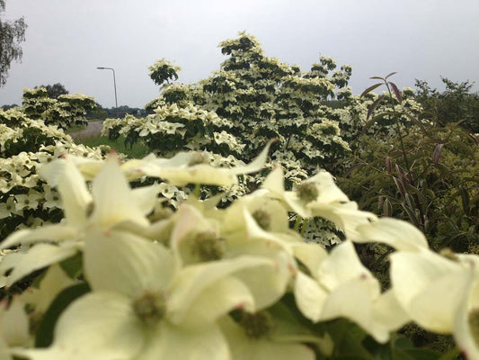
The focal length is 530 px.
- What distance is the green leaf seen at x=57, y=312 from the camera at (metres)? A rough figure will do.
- About 0.30 m
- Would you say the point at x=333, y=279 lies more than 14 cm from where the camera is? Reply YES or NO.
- YES
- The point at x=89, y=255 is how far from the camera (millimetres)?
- About 294 mm
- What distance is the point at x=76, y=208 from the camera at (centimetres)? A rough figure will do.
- About 30 cm
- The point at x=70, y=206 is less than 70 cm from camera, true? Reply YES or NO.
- YES
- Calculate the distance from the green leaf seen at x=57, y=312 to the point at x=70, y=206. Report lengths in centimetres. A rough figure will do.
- About 6 cm
